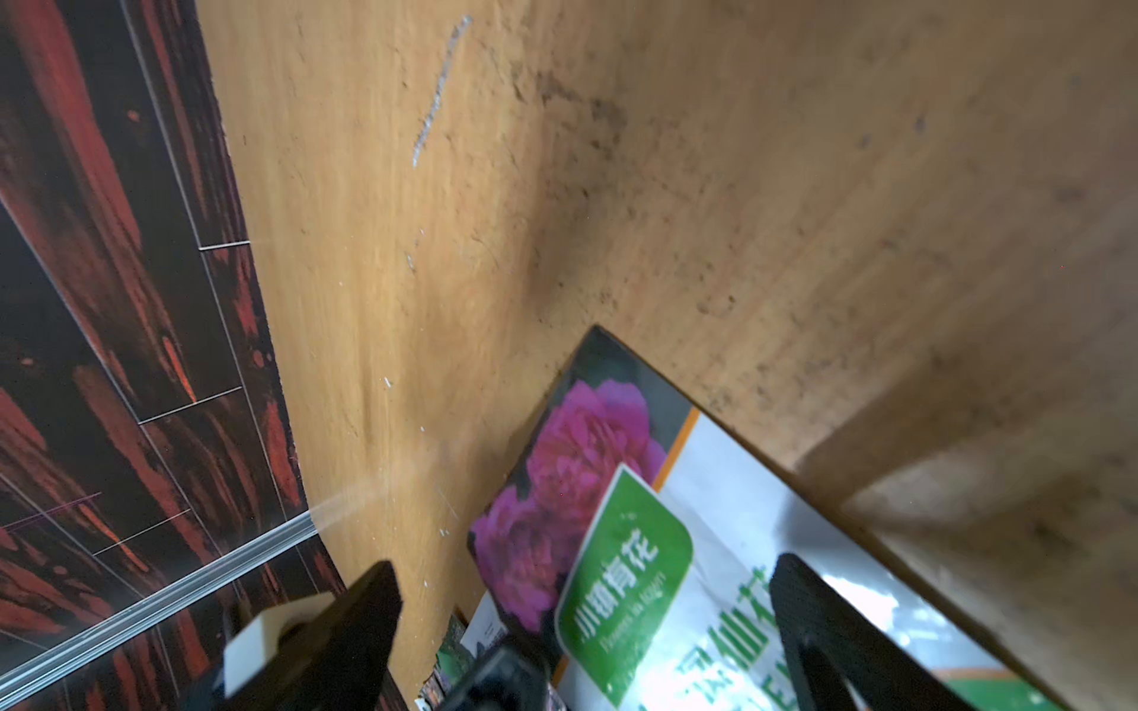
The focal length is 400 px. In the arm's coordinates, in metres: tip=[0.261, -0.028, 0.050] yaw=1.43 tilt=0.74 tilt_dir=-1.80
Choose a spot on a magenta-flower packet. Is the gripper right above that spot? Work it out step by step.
Magenta-flower packet: pixel (591, 468)
Where the gripper would land: (667, 488)
Gap right in the image ≈ -0.027 m
Gap up in the image ≈ -0.006 m (as if seen from straight overhead; perspective puts the point's pixel above the landing spot)
Image right, in the arm's axes = (cos(yaw), sin(yaw)) = (cos(1.43), sin(1.43)) = (0.140, 0.990)
Image up, in the arm's axes = (-sin(yaw), cos(yaw)) = (-0.990, 0.140)
Move = gap right * image right + gap up * image up = -0.027 * (0.140, 0.990) + (-0.006) * (-0.990, 0.140) = (0.002, -0.028) m
Target = tip + move = (0.261, -0.028) + (0.002, -0.028) = (0.263, -0.056) m
Length of the move = sqrt(0.002^2 + (-0.028)^2) = 0.028 m
Lined up (within 0.02 m)? 0.028 >= 0.02, so no
